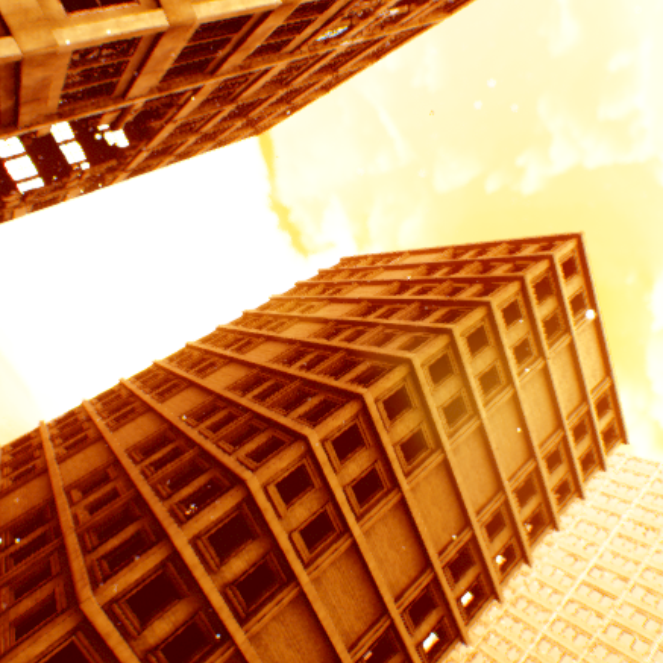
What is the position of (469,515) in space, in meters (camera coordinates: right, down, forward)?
(7.15, 9.48, 25.02)

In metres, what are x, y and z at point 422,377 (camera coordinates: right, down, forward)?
(4.27, 2.13, 22.57)

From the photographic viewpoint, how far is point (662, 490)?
68.8m

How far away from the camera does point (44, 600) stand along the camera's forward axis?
16.8 meters

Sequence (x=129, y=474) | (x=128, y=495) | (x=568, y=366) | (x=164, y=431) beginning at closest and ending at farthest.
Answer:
(x=128, y=495) < (x=129, y=474) < (x=164, y=431) < (x=568, y=366)

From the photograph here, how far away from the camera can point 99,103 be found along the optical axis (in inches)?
557

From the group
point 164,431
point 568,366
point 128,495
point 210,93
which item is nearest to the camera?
point 210,93

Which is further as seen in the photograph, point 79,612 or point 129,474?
point 129,474

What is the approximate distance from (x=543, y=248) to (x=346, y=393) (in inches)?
682

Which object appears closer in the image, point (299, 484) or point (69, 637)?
point (69, 637)

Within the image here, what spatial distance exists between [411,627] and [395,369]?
1271 cm

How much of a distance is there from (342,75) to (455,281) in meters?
13.7

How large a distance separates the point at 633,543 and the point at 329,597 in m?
60.5

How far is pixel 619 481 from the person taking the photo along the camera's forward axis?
72888 millimetres

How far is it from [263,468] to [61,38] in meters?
14.8

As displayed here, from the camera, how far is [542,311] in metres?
28.0

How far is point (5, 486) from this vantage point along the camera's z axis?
91.3 feet

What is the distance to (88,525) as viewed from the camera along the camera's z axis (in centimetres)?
1994

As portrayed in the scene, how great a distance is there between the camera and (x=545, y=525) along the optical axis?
2955 cm

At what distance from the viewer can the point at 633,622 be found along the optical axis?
180ft

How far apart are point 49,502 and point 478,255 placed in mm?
30018

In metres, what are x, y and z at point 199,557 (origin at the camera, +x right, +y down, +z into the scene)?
(-4.73, 8.16, 17.66)

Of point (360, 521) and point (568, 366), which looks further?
point (568, 366)
